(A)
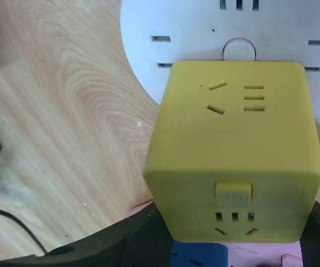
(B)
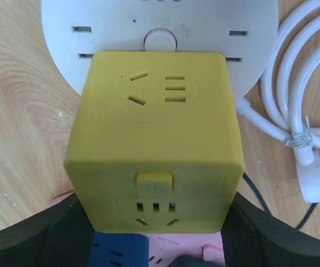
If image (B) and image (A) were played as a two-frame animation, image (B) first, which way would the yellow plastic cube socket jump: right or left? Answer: Right.
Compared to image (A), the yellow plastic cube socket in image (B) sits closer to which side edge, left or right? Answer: Left.
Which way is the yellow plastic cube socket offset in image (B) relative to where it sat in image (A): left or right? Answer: Left.
